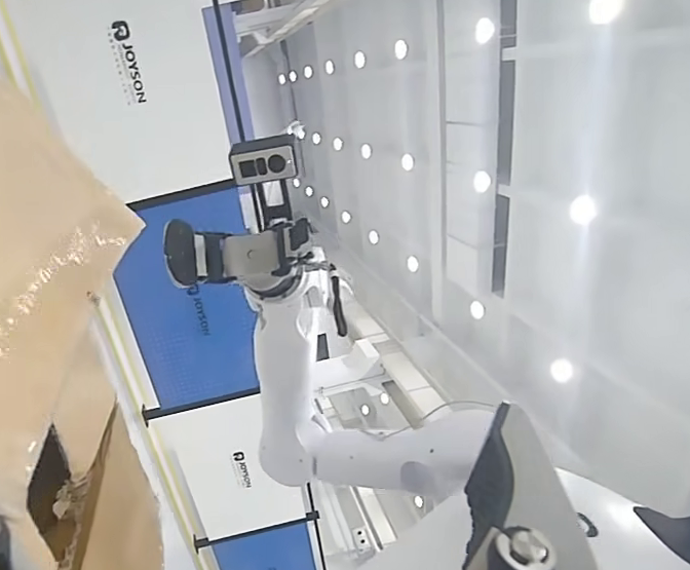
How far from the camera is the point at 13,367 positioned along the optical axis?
0.102 metres

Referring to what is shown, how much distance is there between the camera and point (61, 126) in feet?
8.819

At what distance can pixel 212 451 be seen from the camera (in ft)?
11.727

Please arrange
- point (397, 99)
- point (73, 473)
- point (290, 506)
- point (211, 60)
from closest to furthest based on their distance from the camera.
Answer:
point (73, 473) → point (211, 60) → point (290, 506) → point (397, 99)

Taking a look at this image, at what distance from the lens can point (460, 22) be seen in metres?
5.989

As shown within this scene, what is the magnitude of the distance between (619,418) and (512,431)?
5822 mm

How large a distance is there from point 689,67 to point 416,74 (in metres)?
2.984

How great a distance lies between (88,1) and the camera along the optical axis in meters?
2.546

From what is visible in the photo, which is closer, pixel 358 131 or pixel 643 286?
pixel 643 286

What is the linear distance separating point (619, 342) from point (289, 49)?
6097 millimetres

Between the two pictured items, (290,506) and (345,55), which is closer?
(290,506)

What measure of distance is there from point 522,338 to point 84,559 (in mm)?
6169

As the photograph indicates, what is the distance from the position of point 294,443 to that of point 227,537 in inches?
140.93

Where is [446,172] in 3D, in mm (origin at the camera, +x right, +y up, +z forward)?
(1176, 1310, 6503)

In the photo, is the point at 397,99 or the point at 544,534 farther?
the point at 397,99

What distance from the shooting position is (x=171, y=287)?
3105 mm

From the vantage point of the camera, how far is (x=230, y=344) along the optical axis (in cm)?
333.0

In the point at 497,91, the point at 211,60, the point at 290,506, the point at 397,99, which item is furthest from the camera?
the point at 397,99

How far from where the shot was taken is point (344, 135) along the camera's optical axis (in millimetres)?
8022

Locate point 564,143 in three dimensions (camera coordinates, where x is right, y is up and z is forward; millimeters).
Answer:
(2045, 1303, 5329)

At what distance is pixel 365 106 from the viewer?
7515 millimetres

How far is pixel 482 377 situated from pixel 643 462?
6.451ft

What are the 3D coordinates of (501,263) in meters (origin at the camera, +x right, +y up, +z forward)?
(1.792, 0.221, 6.206)
